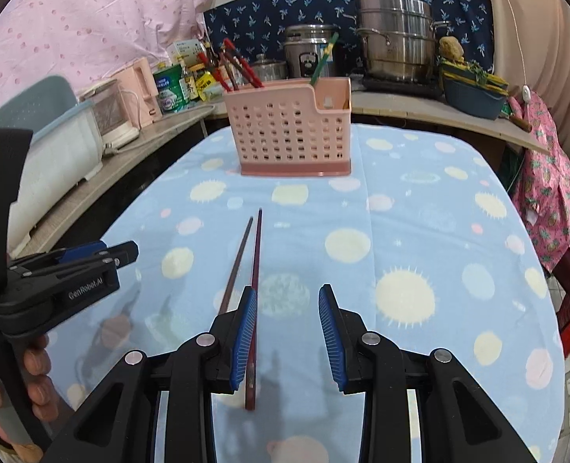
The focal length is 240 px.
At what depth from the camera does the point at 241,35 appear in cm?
95.7

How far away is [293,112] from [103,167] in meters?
0.49

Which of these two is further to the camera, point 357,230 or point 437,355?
point 357,230

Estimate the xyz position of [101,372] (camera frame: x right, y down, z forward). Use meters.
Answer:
(-0.199, 0.151, 0.172)

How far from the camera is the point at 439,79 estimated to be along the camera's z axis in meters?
0.62

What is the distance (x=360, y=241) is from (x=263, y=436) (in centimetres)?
21.8

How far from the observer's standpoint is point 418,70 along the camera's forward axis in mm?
577

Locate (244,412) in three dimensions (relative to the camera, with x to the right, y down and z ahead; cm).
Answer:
(-3.3, 14.3, 15.1)

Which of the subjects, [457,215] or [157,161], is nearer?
[457,215]

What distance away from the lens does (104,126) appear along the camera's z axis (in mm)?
614

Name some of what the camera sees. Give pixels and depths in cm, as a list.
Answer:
- pink slotted holder [294, 127]: 32.5 cm
- planet-print worktop [423, 214]: 28.1 cm

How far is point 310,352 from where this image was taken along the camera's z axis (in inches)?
7.26

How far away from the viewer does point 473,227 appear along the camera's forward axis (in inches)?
9.88

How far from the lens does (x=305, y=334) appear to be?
197 mm

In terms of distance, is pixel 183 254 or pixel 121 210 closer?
pixel 183 254

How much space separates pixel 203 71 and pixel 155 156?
0.54m

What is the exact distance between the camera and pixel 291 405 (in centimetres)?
15.3

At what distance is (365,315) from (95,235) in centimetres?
83.9
